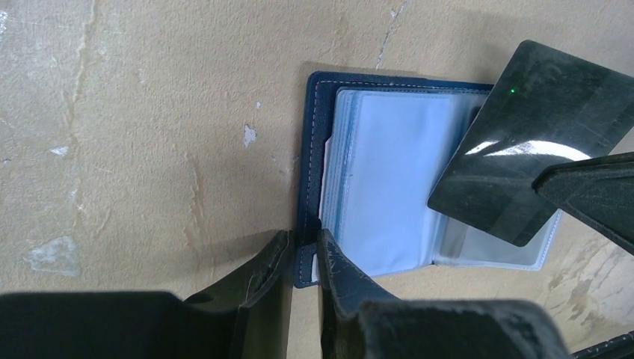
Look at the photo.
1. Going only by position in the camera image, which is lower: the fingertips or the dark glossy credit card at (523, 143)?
the fingertips
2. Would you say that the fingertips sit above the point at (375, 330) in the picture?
yes
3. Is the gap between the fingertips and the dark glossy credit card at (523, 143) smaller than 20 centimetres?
yes
